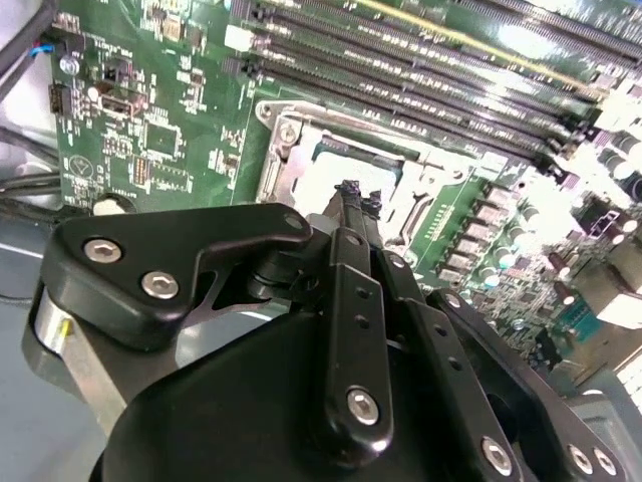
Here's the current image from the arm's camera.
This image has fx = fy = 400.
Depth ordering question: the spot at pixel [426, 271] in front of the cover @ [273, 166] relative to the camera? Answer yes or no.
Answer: no
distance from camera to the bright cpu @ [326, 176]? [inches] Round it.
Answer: Approximately 7 in.
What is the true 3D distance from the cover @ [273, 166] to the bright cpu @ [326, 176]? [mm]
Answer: I'd say 25 mm.
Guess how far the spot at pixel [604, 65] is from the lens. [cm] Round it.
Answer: Estimated at 15 cm.
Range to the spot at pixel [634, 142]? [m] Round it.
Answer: That's 0.17 m.
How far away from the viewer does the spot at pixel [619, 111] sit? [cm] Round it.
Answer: 15 cm.
